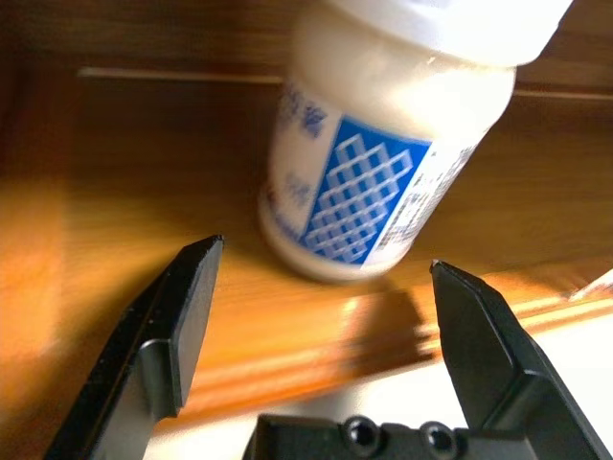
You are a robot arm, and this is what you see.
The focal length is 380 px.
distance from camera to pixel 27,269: 10.8 centimetres
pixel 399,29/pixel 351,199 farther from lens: pixel 351,199
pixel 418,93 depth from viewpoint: 7.9 centimetres
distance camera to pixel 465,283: 9.5 centimetres
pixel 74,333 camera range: 9.9 centimetres
